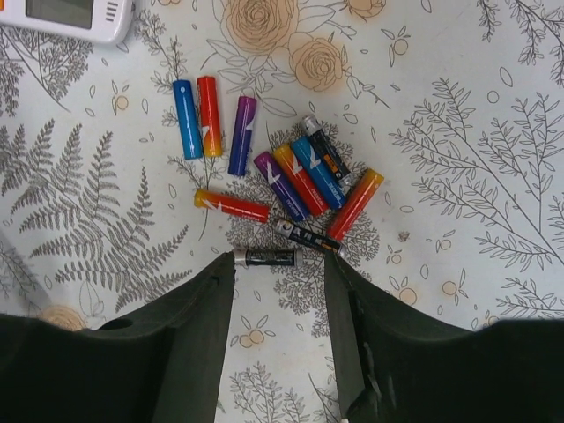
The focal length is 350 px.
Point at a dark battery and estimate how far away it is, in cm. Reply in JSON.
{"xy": [322, 144], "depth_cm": 18.4}
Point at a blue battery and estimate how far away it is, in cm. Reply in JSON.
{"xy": [318, 171], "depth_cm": 18.6}
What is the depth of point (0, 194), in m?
0.219
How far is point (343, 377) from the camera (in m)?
0.101
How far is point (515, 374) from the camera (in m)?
0.033
